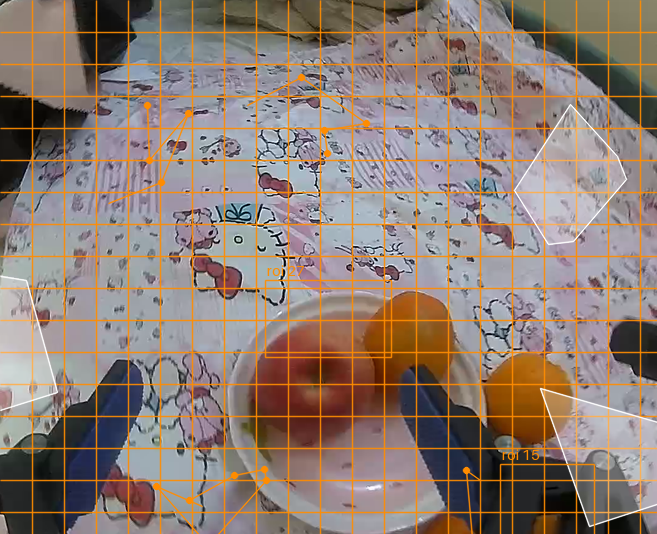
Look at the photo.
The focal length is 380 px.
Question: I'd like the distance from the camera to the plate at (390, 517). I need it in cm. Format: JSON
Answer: {"value_cm": 21.2}

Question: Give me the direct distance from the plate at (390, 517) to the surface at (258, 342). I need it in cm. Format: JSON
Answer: {"value_cm": 16.5}

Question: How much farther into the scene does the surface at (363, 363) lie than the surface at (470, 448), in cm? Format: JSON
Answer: {"value_cm": 15.8}

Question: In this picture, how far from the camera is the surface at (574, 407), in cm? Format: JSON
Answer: {"value_cm": 30.1}

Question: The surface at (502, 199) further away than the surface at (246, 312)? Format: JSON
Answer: {"value": true}

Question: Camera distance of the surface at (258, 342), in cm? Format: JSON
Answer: {"value_cm": 28.3}

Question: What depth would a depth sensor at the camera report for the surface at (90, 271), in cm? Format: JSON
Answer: {"value_cm": 30.3}

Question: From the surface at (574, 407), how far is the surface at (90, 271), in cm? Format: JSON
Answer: {"value_cm": 49.3}

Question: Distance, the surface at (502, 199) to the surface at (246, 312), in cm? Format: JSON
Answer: {"value_cm": 38.5}

